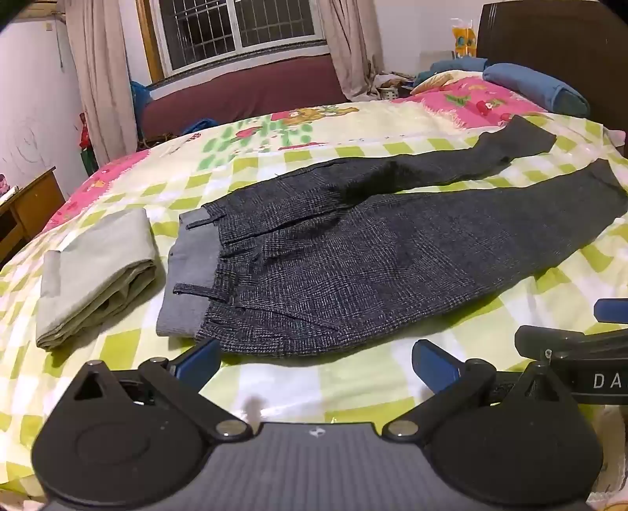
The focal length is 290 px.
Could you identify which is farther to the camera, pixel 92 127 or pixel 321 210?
pixel 92 127

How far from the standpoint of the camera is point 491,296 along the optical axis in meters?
0.224

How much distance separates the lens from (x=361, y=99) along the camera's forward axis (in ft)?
5.871

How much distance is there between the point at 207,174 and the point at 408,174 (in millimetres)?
429

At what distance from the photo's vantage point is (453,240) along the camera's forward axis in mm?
297

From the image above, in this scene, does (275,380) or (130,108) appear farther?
(130,108)

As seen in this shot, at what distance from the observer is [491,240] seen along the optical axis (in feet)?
0.917

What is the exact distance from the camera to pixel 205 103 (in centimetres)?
182.1

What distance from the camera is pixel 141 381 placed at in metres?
0.081

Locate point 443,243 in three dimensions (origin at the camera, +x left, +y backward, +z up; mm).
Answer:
(-137, -296, 31)

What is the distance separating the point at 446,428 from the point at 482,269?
23.2cm

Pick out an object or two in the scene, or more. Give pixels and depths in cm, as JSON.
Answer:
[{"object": "bedspread", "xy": [322, 377], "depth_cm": 19.2}]

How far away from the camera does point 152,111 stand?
1.803 metres

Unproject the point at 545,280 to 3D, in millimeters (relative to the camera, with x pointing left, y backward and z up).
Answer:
(-229, -228, -8)

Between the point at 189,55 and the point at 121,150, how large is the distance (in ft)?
3.351

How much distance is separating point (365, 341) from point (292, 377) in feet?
0.188

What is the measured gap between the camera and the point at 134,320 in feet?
0.854

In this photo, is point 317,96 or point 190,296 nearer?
point 190,296
